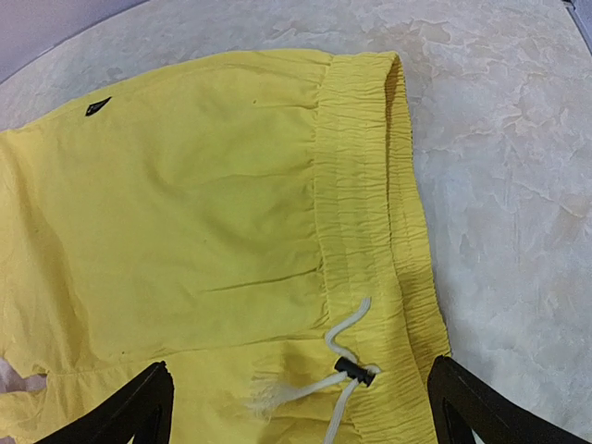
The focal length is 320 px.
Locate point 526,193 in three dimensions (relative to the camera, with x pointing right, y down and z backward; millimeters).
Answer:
(171, -20, -192)

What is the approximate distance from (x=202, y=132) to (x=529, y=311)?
0.267 meters

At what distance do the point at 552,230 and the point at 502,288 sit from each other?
0.204 ft

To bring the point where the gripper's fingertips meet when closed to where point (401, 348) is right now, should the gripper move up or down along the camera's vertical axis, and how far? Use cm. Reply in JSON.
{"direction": "down", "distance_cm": 2.3}

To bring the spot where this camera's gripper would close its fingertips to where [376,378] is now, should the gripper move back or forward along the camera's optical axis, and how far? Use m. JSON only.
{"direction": "forward", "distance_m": 0.071}

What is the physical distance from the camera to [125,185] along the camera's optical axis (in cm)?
23.8

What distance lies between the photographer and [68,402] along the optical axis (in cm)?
18.8

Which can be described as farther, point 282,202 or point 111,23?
point 111,23

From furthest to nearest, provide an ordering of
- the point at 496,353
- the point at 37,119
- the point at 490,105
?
the point at 37,119
the point at 490,105
the point at 496,353

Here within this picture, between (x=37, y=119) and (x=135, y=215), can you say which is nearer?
(x=135, y=215)

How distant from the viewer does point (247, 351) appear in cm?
19.6

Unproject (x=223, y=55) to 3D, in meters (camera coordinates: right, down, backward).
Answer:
(-0.065, -0.143, -0.244)

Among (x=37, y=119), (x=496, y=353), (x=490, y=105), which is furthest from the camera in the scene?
(x=37, y=119)

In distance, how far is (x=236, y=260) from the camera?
19.6 cm

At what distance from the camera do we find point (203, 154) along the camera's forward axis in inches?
8.17

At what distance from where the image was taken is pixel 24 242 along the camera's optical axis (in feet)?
0.773

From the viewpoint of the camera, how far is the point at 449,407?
0.079m

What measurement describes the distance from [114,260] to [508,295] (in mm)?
300

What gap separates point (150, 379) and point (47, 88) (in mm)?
445

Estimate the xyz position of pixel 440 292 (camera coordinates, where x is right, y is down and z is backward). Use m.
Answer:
(0.096, 0.048, -0.194)

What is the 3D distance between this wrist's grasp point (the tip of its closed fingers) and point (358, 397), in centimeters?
9.2

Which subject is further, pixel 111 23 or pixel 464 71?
pixel 111 23

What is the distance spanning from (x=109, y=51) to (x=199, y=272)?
30.3 centimetres

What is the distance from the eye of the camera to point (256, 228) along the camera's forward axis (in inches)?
7.77

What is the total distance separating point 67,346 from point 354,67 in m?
0.319

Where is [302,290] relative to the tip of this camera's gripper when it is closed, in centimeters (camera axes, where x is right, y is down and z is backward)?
(0.1, -1.1, -9.4)

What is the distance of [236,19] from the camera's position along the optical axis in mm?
263
